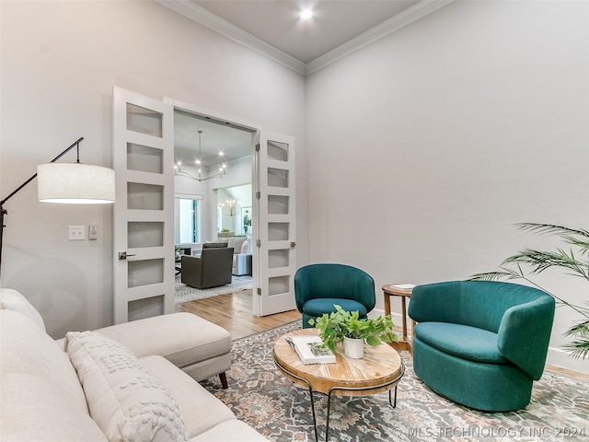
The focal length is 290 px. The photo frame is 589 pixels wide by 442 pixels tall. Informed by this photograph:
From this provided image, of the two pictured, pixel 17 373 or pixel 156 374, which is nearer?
pixel 17 373

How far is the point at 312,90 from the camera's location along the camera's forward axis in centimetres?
460

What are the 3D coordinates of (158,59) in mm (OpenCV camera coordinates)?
(-1437, -1710, 3066)

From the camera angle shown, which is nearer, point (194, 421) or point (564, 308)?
point (194, 421)

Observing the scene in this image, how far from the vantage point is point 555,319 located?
2.56 m

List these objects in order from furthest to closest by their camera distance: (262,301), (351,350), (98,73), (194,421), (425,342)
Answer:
1. (262,301)
2. (98,73)
3. (425,342)
4. (351,350)
5. (194,421)

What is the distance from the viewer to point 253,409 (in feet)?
6.34

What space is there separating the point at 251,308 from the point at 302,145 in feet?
8.65

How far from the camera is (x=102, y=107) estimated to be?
2.68 meters

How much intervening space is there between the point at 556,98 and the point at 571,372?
234 cm

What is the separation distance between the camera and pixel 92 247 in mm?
2613

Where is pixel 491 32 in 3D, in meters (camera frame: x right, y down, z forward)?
(1.97, -1.87, 2.88)

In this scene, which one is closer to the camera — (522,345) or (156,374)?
(156,374)

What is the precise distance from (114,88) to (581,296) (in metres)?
4.44

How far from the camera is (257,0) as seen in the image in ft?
10.5

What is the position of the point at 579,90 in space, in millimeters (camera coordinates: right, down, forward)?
(2393, -1094, 2434)

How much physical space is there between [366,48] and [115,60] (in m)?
3.03

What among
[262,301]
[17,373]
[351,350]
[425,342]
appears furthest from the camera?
[262,301]

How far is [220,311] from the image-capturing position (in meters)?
4.18

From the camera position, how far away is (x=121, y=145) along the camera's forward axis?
2.68m

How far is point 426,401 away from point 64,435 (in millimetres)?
2143

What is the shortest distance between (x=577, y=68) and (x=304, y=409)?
3.47m

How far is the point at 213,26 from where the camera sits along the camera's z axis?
138 inches
